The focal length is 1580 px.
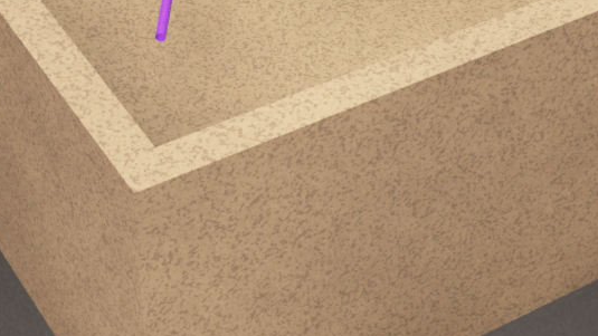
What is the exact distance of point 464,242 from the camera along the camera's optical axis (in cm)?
45.2

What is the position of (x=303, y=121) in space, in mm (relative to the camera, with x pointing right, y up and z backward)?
(1, 11, -382)

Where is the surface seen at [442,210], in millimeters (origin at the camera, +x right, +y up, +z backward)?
(39, -12, -435)

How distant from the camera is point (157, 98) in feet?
1.843

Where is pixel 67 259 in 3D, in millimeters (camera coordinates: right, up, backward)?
(-64, -25, -440)

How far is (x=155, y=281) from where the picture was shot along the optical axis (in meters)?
0.388

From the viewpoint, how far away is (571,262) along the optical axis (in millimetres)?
492

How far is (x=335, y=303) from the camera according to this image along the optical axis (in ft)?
1.430

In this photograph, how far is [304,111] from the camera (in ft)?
1.262

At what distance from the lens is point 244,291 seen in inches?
16.13

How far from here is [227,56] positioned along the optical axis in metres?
0.579

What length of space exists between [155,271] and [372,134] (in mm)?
64

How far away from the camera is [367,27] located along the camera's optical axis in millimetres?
593
